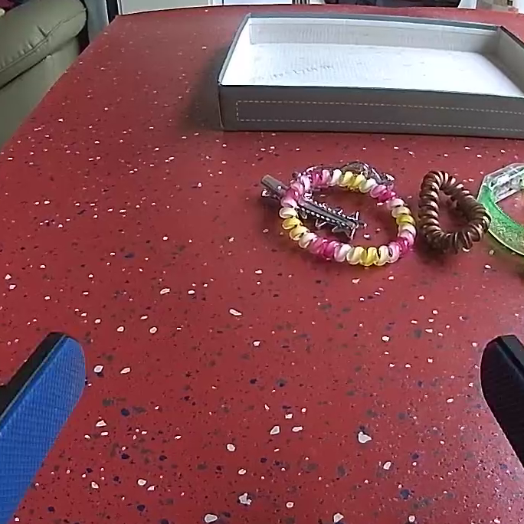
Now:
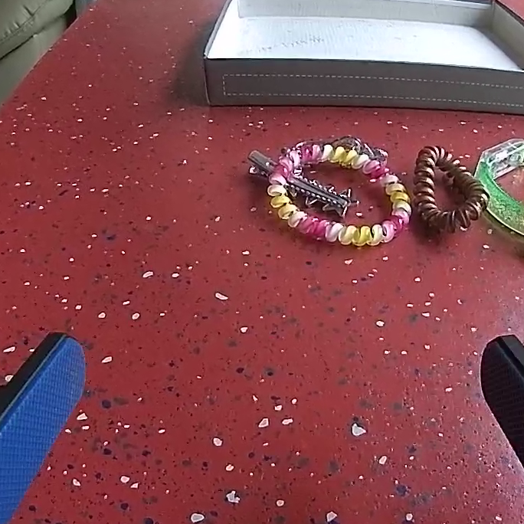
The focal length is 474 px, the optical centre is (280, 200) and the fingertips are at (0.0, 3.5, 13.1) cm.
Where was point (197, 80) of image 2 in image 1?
[211, 105]
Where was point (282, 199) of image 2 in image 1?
[293, 221]
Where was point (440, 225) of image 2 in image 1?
[443, 246]
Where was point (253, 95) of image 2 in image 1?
[266, 121]
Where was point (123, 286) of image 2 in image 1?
[141, 301]
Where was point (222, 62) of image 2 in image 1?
[235, 88]
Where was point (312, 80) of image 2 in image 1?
[323, 106]
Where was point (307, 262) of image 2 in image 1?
[317, 281]
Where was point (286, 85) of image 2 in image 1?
[298, 111]
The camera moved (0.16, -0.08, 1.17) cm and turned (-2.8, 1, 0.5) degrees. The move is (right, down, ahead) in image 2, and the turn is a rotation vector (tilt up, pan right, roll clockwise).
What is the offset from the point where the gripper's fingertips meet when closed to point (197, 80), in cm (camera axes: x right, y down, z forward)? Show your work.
Match in image 1: (211, 105)
Lens distortion: small
Without the rotation = (211, 105) rotated by (2.8, -1, -0.5) degrees = (201, 81)
Disparity in x = 201 - 197 = 4 px, too small to triangulate
Depth ≈ 35.6 cm
Right of the camera ≈ -6.4 cm
Down from the camera ≈ -9.4 cm
Offset = (right, down, depth) - fingertips = (-6.4, -9.4, 35.6) - (0.0, 3.5, 13.1) = (-6.4, -12.9, 22.5) cm
Between the fingers? no
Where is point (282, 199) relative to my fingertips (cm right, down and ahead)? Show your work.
Match in image 1: (293, 221)
Lens distortion: small
Without the rotation = (293, 221) rotated by (2.8, -1, -0.5) degrees = (285, 198)
Disparity in x = 285 - 282 = 3 px, too small to triangulate
Depth ≈ 23.0 cm
Right of the camera = (x - centre x) * depth / focal length = (282 - 280) * 23.0 / 474 = 0.1 cm
Down from the camera = (y - centre y) * depth / focal length = (199 - 200) * 23.0 / 474 = 0.0 cm
Offset = (right, down, depth) - fingertips = (0.1, 0.0, 23.0) - (0.0, 3.5, 13.1) = (0.1, -3.5, 9.9) cm
Between the fingers? no
